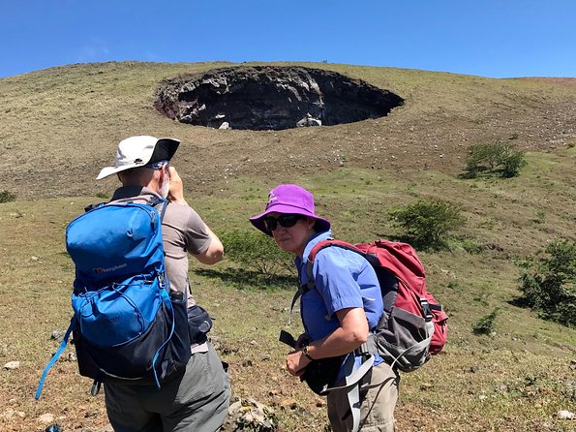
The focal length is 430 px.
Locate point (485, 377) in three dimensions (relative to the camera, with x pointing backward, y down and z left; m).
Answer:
(-5.33, 2.00, -2.45)

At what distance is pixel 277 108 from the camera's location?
1916 inches

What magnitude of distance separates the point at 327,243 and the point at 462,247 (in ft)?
42.9

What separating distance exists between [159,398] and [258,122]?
163 feet

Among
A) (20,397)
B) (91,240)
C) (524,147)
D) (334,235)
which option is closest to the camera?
(91,240)

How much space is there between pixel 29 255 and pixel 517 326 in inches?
445

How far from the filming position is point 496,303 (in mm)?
10044

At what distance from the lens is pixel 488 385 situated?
4907mm

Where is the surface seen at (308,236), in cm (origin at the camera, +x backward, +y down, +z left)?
(-214, 10, -10)

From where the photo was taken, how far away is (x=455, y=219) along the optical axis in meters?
13.9

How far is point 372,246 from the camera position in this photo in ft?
7.38

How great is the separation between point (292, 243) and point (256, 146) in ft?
86.0

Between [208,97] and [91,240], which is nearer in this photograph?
[91,240]

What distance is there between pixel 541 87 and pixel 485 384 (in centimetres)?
4607

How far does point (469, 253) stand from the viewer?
44.6 ft

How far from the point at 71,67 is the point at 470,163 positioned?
172 ft

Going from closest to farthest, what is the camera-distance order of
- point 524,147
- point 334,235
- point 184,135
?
point 334,235
point 524,147
point 184,135

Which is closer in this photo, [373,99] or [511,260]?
[511,260]

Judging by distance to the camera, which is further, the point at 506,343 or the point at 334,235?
the point at 334,235

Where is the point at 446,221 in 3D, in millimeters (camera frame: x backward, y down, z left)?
(-13613, 167, -5015)

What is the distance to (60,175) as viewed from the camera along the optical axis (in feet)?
82.4

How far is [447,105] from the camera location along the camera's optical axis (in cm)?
3601

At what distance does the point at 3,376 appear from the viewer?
184 inches
